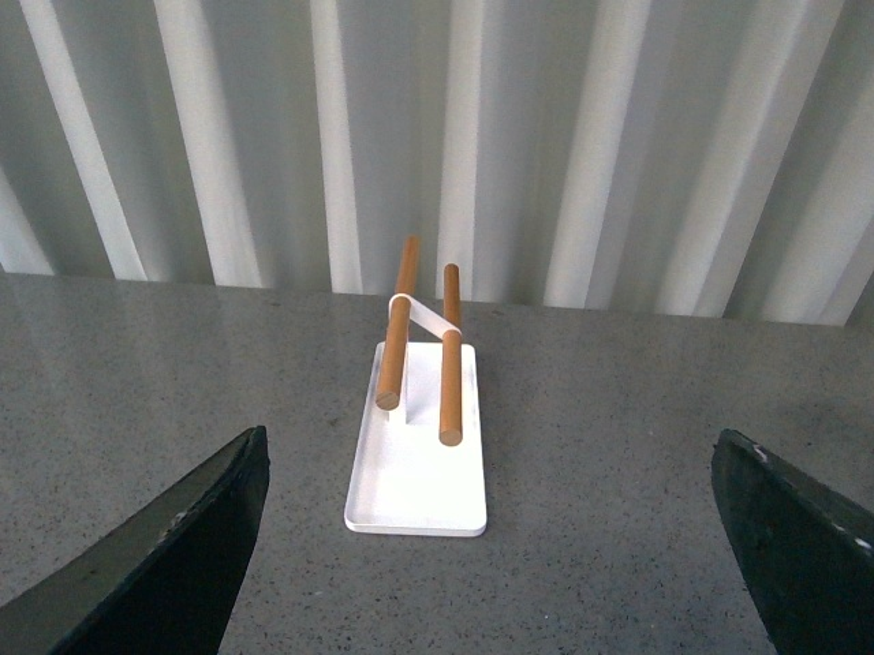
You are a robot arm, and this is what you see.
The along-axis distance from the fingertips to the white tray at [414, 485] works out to 25cm.
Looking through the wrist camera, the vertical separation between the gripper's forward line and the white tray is 26cm down.
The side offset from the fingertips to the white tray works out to 3cm left.
